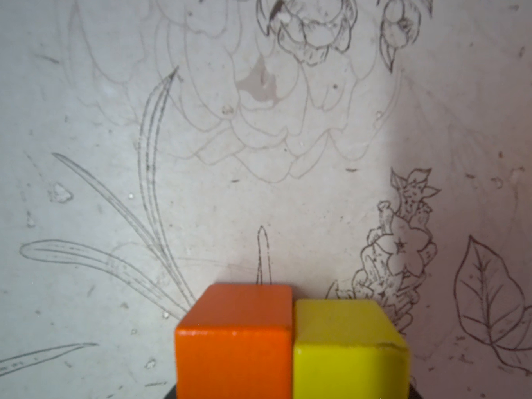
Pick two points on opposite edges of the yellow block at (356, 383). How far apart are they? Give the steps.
Actual size ~ 3.1 cm
Endpoints: (293, 383), (409, 383)
Size in pixels = 409 - 293 = 116 px
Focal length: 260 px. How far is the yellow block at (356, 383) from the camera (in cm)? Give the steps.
Depth = focal length * actual size / size in pixels = 260 * 3.1 / 116 = 6.9 cm
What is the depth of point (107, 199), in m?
0.091
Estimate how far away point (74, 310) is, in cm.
9.5
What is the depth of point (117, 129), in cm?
8.8
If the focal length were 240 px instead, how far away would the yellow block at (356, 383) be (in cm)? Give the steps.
Depth = focal length * actual size / size in pixels = 240 * 3.1 / 116 = 6.4 cm
